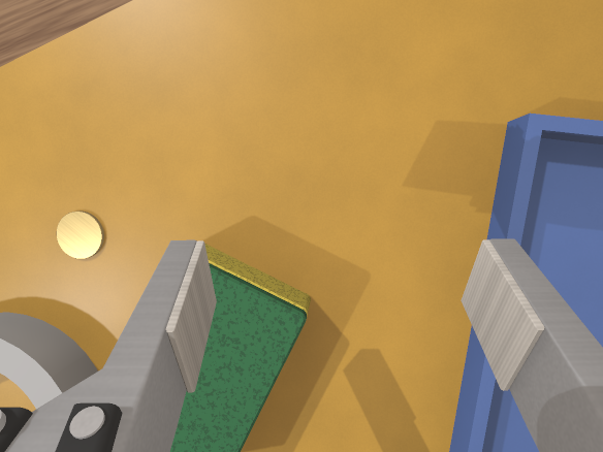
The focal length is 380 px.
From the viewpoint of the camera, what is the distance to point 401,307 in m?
0.176

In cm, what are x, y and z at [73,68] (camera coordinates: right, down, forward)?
(-10.7, -7.4, 18.0)

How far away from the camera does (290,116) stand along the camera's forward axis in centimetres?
17.2

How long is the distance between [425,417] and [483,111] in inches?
5.63

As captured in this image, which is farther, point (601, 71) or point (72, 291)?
point (72, 291)

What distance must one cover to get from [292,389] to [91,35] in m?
0.192

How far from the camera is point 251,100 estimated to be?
17.3cm

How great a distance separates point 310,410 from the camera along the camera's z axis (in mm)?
184

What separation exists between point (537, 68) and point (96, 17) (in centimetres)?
19.8

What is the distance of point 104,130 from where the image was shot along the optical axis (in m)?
0.181

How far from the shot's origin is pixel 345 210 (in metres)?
0.174

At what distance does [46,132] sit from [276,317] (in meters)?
0.142

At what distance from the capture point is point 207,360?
15.5cm

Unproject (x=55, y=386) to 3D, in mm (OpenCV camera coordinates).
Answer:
(-109, 71, 169)

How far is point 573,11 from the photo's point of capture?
0.157 meters

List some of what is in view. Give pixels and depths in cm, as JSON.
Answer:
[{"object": "sponge", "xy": [235, 365], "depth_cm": 15.4}, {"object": "coin", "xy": [80, 234], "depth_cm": 18.5}]

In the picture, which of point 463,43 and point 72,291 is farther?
point 72,291
